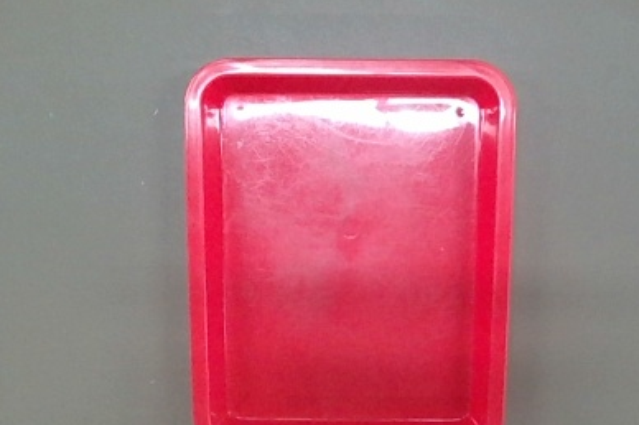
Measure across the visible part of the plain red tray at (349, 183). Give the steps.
True size ≈ 26.2 cm
Edges: (190, 257), (509, 261)
Apparent size = sqrt((509 - 190)^2 + (261 - 257)^2) = 319 px
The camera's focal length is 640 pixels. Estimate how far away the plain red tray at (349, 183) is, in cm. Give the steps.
Distance from the camera = focal length * true size / apparent size = 640 * 26.2 / 319 = 52.6 cm
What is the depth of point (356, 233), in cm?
54.9
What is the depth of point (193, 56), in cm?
53.2
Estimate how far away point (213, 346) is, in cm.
54.4
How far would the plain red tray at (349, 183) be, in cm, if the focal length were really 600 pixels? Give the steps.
Distance from the camera = focal length * true size / apparent size = 600 * 26.2 / 319 = 49.3 cm
